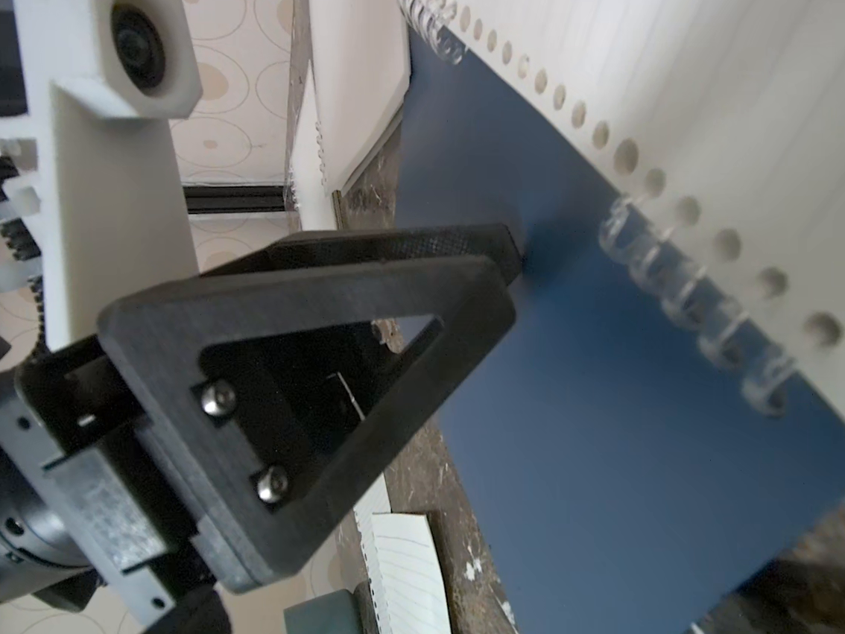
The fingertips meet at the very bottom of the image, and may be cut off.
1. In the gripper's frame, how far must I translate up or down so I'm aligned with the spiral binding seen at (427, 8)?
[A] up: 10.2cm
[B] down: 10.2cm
A
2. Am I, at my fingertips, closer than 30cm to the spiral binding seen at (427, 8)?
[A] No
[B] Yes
B
